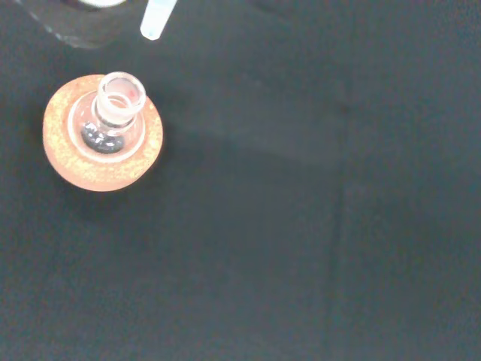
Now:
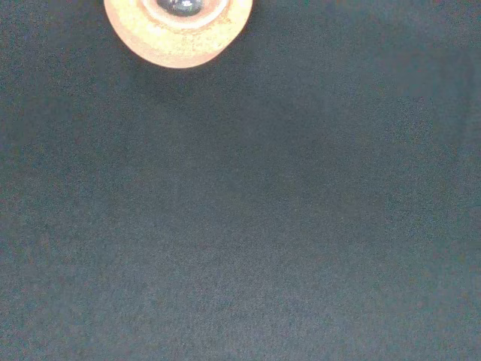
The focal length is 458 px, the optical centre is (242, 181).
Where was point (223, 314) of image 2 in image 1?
out of view
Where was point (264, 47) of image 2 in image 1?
[175, 173]
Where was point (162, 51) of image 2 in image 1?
[89, 180]
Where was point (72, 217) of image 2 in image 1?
[3, 320]
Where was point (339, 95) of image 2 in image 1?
[237, 210]
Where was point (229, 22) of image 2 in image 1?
[143, 157]
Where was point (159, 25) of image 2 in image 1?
[87, 160]
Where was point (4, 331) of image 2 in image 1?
out of view
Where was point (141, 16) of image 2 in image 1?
[73, 154]
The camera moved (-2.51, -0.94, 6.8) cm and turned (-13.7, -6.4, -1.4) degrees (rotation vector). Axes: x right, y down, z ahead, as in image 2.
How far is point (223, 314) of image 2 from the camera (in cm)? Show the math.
Match in image 1: out of view, so can't triangulate
Depth by eye ≈ 28.5 cm
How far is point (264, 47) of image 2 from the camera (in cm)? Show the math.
Match in image 1: (175, 173)
Lens distortion: small
Without the rotation = (175, 173) rotated by (13.7, 6.4, 1.4) degrees = (227, 60)
Parallax in x = 227 - 264 = -37 px
Pixels from centre = 227 - 242 = -15 px
Depth = (focal length × move right - pixels from centre × move ahead) / parallax = (458 × (-2.51) - (-15) × 6.8) / (-37) = (-1149.58 - (-102)) / (-37) = -1047.58 / (-37) = 28.3 cm
